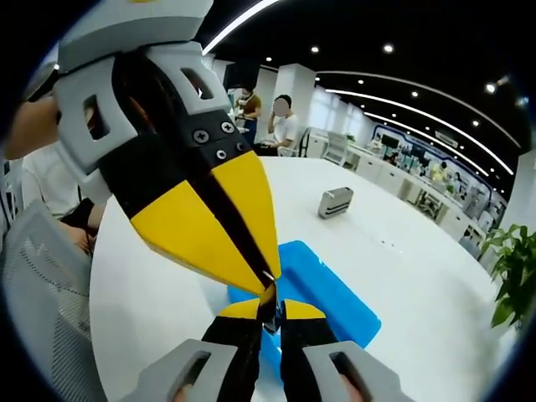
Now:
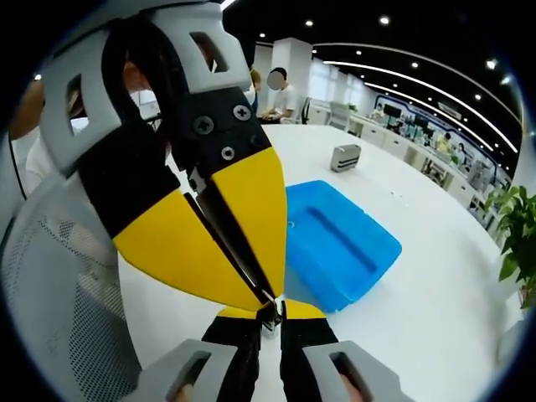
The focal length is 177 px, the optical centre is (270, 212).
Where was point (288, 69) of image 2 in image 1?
[292, 96]
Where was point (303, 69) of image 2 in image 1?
[306, 97]
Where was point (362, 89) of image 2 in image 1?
[361, 119]
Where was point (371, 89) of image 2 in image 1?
[370, 119]
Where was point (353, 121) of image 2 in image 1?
[350, 151]
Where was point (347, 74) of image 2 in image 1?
[347, 104]
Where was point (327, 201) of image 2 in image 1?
[305, 263]
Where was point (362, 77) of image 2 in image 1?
[362, 107]
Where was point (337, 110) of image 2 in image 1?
[335, 141]
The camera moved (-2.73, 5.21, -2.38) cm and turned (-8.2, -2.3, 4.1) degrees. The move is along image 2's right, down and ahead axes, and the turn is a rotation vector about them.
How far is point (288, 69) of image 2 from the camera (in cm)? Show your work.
Same point in image 1: (292, 96)
Lens distortion: too large to triangulate
Estimated depth ≈ 284.0 cm
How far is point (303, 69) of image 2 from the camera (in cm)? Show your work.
Same point in image 1: (306, 97)
Lens distortion: too large to triangulate
Estimated depth ≈ 300.1 cm
